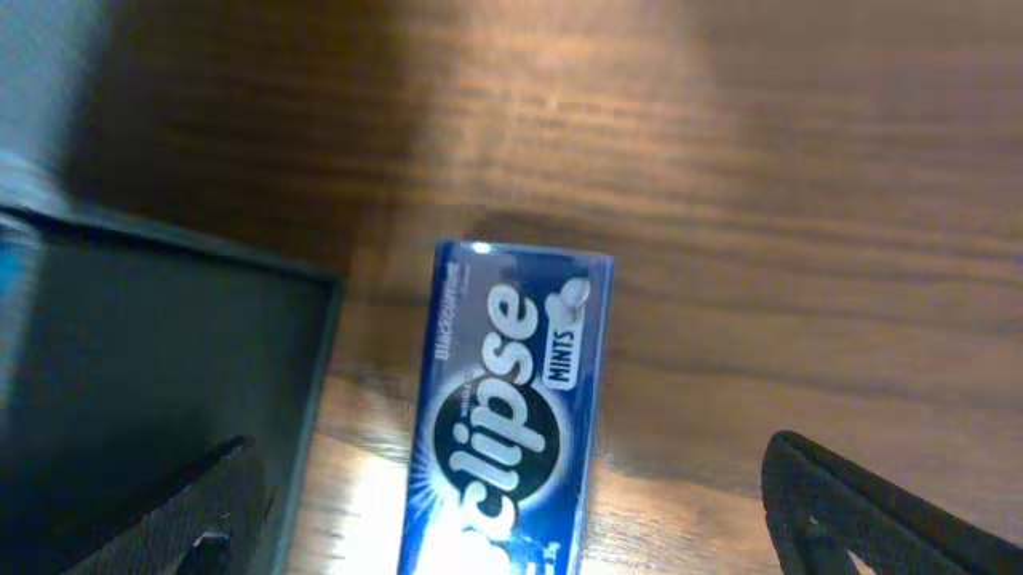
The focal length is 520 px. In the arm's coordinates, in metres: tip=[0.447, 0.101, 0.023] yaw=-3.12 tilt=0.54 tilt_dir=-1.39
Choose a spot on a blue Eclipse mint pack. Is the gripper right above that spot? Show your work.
Blue Eclipse mint pack: at (520, 302)
Spot straight below the gripper: (511, 460)
Error right in the image ~ 0.002 m
Error up in the image ~ 0.032 m
Image right, in the arm's axes = (cos(yaw), sin(yaw)) = (cos(-3.12), sin(-3.12)) = (-1.000, -0.022)
Image up, in the arm's axes = (-sin(yaw), cos(yaw)) = (0.022, -1.000)
Move = error right * image right + error up * image up = 0.002 * (-1.000, -0.022) + 0.032 * (0.022, -1.000) = (-0.001, -0.032) m
New position = tip + move = (0.447, 0.101) + (-0.001, -0.032) = (0.446, 0.069) m
Distance to move = sqrt((-0.001)**2 + (-0.032)**2) = 0.032 m
Lined up (within 0.02 m)? 0.032 >= 0.02, so no
